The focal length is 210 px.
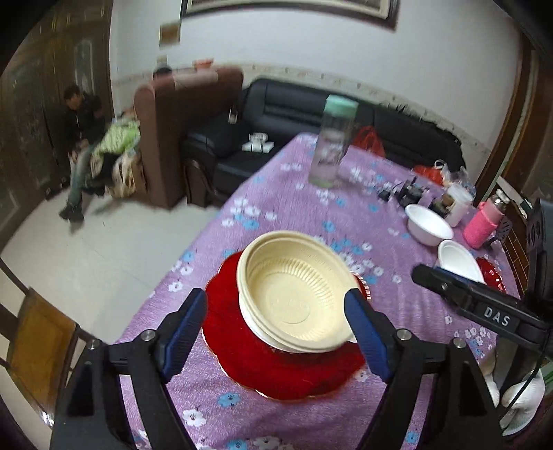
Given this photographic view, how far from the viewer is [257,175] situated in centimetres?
46.7

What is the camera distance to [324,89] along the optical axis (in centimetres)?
132.1

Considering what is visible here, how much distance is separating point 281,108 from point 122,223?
4.775 feet

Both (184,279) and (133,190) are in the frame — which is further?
(133,190)

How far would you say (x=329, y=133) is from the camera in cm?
39.4

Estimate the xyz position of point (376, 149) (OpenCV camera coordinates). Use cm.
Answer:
(50.2, -41.9, 92.3)

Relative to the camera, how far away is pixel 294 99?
1.316 meters

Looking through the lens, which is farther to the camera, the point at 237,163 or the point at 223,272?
the point at 237,163

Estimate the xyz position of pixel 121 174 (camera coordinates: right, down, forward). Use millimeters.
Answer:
(-1138, -436, 1218)

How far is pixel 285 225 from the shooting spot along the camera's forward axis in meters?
0.372

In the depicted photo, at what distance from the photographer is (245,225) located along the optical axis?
356mm

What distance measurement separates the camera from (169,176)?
1250mm

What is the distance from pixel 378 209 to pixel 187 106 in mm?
1232

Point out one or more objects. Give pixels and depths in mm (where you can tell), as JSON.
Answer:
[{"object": "brown armchair", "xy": [179, 131], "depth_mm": 1121}, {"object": "pink bottle", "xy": [484, 225]}, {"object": "red plate", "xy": [276, 367], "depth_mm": 211}, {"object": "green cap", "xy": [341, 107], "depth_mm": 348}, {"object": "black sofa", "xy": [311, 110], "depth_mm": 1329}, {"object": "stacked cream bowls", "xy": [293, 291], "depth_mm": 251}]

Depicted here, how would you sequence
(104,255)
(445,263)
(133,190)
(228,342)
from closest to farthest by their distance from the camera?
(228,342), (445,263), (104,255), (133,190)

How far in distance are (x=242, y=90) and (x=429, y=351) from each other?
1827mm

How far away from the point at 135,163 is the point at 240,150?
73.4 cm

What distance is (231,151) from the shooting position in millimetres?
1260
